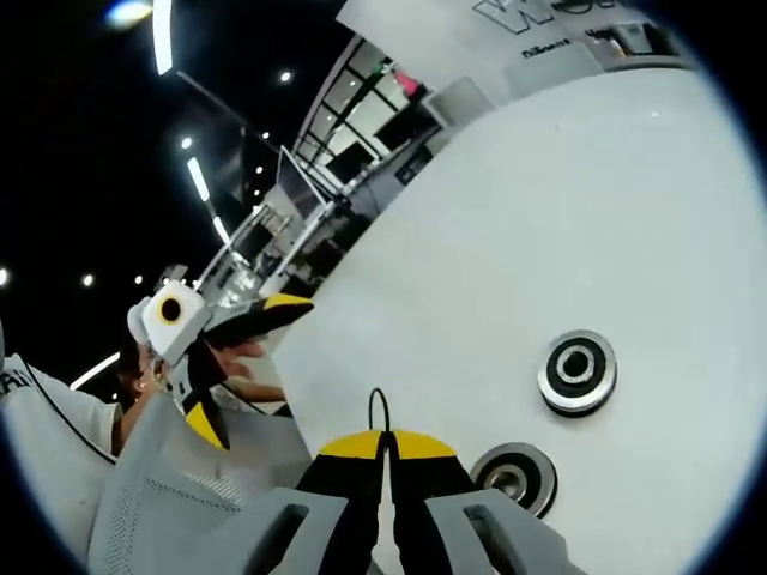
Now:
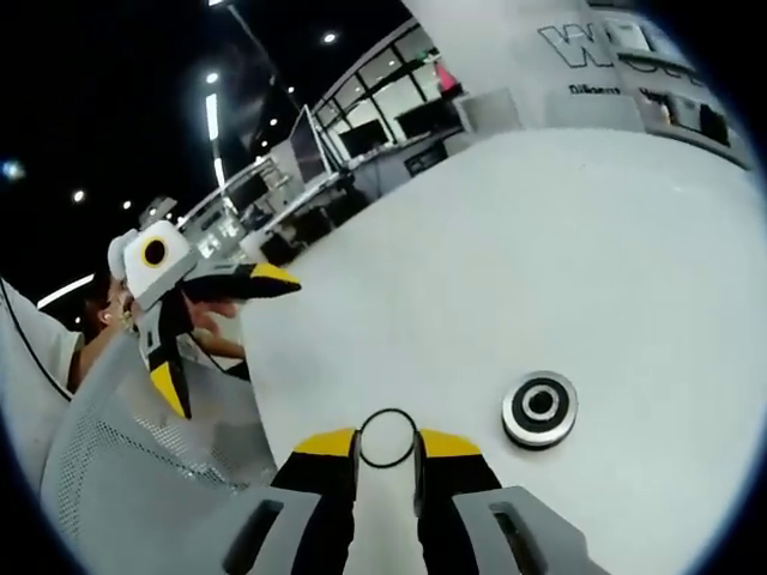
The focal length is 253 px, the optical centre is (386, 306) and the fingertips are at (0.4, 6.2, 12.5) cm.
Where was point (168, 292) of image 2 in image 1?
[192, 345]
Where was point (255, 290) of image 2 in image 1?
[272, 321]
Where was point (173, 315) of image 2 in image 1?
[201, 366]
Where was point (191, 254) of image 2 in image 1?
[207, 306]
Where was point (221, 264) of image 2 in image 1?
[236, 307]
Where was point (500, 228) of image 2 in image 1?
[496, 208]
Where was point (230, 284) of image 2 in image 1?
[247, 322]
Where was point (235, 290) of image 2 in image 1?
[254, 327]
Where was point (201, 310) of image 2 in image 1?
[230, 358]
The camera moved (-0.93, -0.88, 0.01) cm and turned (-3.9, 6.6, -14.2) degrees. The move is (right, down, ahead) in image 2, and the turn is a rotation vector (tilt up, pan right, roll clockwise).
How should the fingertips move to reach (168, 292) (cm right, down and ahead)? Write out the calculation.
Same point in image 1: (192, 345)
Lens distortion: too large to triangulate
Depth ~ 17.9 cm
Right of the camera ~ -21.3 cm
Down from the camera ~ -1.3 cm
Offset = (right, down, depth) - fingertips = (-21.3, -1.3, 17.9) - (0.4, 6.2, 12.5) = (-21.7, -7.5, 5.4) cm
Between the fingers? no
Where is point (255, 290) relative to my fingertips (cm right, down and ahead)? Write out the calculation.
Same point in image 1: (272, 321)
Lens distortion: too large to triangulate
Depth ~ 20.6 cm
Right of the camera ~ -11.7 cm
Down from the camera ~ -1.4 cm
Offset = (right, down, depth) - fingertips = (-11.7, -1.4, 20.6) - (0.4, 6.2, 12.5) = (-12.1, -7.6, 8.1) cm
Between the fingers? no
